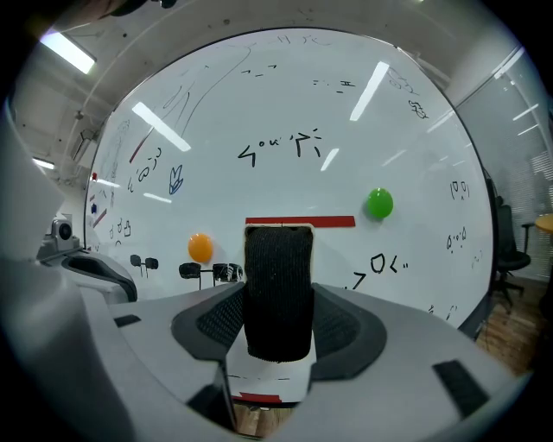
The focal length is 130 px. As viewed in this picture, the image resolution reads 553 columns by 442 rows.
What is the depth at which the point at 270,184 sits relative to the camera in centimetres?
12.5

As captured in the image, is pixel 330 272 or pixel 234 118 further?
pixel 234 118

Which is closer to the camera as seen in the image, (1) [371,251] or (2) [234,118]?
(1) [371,251]

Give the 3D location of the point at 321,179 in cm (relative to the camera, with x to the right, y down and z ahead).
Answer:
(4.3, -3.9, 12.2)

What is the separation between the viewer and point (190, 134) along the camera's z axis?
0.139 metres

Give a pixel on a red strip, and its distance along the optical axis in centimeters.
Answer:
(300, 222), 12.0 centimeters

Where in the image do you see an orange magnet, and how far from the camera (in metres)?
(200, 248), 0.117 metres

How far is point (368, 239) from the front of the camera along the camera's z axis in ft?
0.373

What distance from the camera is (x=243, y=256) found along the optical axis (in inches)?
4.79

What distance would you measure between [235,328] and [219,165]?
15.3 centimetres

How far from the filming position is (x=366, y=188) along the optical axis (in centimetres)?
11.7

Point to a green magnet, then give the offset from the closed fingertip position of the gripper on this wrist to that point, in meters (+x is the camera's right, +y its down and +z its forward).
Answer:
(378, 204), offset (0.105, -0.068, 0.001)

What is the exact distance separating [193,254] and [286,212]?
10.4cm

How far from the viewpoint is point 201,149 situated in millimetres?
135

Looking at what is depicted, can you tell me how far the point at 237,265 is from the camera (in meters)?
0.122

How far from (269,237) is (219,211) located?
69mm

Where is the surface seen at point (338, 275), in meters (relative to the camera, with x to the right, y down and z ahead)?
(0.058, 0.054, 0.114)

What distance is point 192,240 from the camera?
4.65 inches

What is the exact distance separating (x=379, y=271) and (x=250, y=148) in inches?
7.51

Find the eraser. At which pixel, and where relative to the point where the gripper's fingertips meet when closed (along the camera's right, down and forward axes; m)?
(277, 293), offset (0.007, -0.005, -0.028)
